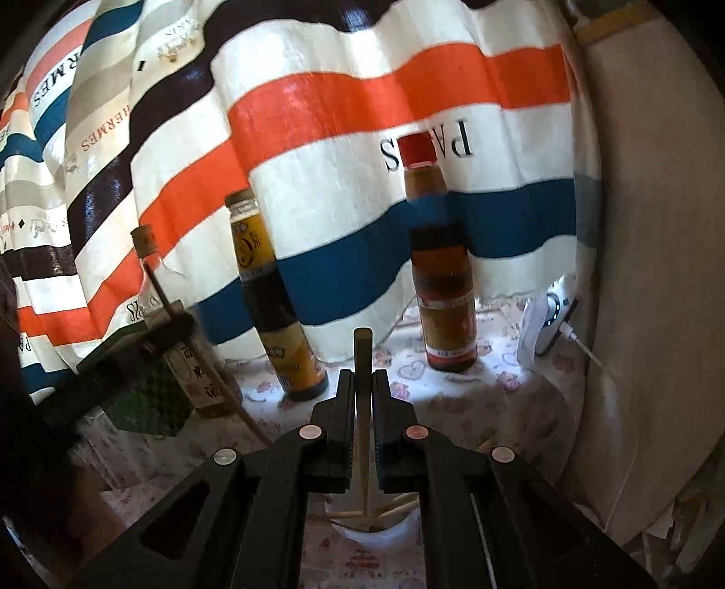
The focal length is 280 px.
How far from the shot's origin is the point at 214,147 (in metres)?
0.23

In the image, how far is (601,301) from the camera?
209mm

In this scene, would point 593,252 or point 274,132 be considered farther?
point 593,252

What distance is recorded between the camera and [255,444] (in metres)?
0.30

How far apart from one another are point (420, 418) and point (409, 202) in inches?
8.85

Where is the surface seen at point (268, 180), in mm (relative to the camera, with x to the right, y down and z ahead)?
(-73, -97, 190)

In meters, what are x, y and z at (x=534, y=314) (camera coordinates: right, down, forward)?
(0.193, 0.009, 0.269)

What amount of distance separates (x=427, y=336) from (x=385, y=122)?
0.23 metres

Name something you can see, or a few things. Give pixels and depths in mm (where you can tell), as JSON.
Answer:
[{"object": "cable", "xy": [569, 332]}, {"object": "flowered tablecloth", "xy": [498, 407], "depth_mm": 271}, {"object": "lighter wooden chopstick", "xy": [362, 348], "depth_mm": 112}, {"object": "red-capped bottle", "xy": [446, 280], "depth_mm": 267}]

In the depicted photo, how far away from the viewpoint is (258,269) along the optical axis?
259 millimetres

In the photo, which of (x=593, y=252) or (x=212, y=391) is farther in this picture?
(x=212, y=391)

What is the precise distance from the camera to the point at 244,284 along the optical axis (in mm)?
268

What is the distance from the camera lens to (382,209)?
243mm

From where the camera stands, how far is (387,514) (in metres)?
0.20

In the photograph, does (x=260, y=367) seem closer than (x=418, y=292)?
No

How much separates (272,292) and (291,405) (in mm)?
140

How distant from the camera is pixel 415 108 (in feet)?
0.71

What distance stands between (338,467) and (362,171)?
0.22 metres
